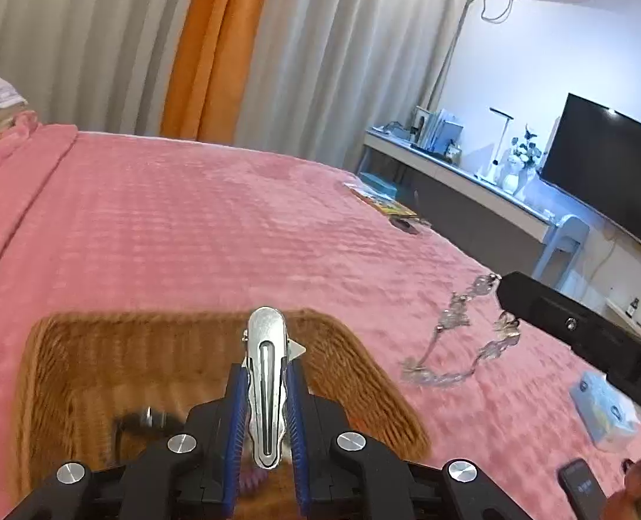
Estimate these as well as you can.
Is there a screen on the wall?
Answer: Yes, a black one.
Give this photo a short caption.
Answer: Gripper holding nail clippers over a bed
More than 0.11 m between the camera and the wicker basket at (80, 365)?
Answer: yes
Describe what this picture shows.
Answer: A black gripper holds a silver nail clipper above a brown woven basket on a pink bed, with curtains, a desk and a dark wall-mounted screen in the background.
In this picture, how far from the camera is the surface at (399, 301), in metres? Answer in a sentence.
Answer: The surface at (399, 301) has a depth from the camera of 0.58 m.
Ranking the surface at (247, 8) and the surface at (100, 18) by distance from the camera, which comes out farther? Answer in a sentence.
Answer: In this photo, of the surface at (247, 8) and the surface at (100, 18), the more distant one is the surface at (247, 8).
